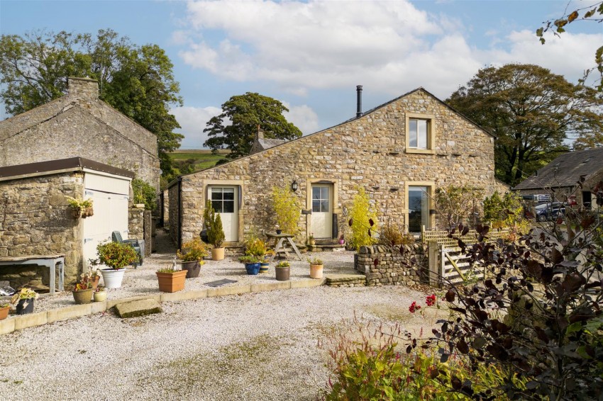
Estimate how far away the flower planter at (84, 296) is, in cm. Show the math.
Endpoints: (72, 296), (93, 296)
Physical span ~ 34.5 cm
Span in pixels = 93 - 72 = 21 px
Focal length ~ 380 px
Depth = focal length * physical span / span in pixels = 380 * 34.5 / 21 = 624.3 cm
